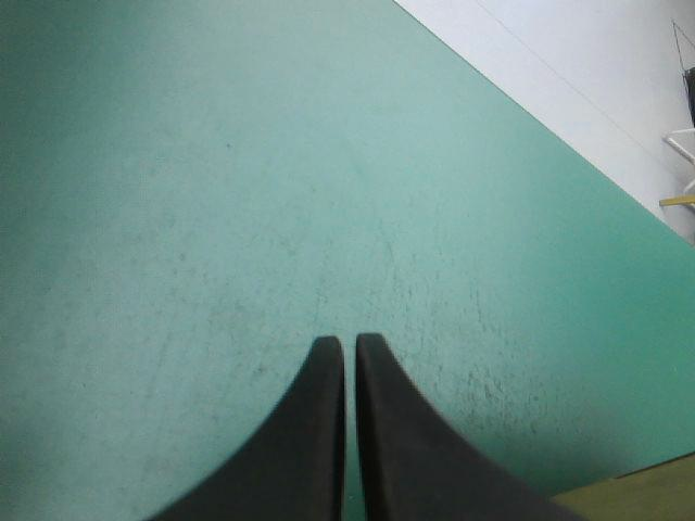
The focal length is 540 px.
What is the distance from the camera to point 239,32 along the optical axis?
40.0 centimetres

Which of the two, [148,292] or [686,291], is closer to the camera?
[148,292]

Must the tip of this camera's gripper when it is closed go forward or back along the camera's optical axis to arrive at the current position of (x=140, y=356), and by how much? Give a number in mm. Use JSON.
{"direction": "forward", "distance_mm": 163}

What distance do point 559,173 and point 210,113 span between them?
432 millimetres

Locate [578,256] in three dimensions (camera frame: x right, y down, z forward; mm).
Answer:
(255, 25, 588)

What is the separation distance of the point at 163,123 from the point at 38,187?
8.5cm

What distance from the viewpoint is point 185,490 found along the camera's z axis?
0.274 m

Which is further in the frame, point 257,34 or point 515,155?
point 515,155

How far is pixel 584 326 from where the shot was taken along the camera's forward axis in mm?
549

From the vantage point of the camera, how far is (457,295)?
44.8cm

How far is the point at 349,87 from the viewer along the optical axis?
0.454 m

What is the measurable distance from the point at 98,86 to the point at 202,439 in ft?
0.691

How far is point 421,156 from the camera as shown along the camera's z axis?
0.483m

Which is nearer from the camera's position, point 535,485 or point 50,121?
point 50,121

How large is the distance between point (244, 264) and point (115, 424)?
11.5 centimetres

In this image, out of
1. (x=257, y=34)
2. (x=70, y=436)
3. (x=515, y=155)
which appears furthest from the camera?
(x=515, y=155)

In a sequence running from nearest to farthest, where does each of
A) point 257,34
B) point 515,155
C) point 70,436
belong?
point 70,436 < point 257,34 < point 515,155

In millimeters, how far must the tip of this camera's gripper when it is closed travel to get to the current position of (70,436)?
196

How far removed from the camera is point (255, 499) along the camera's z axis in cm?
6.2

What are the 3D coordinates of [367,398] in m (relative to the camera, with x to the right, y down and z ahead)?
(0.004, 0.028, 0.090)

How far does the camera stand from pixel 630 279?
642 mm

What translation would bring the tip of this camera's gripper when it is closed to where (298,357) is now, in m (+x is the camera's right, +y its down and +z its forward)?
(-0.030, 0.047, 0.219)

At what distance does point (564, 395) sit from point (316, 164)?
30.9 centimetres

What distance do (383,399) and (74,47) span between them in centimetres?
31.4

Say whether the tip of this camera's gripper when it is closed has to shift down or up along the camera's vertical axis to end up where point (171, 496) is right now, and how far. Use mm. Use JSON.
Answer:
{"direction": "down", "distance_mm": 99}

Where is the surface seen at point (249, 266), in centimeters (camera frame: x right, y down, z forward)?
(-6.0, 2.1, 33.9)

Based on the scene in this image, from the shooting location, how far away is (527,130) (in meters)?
0.614
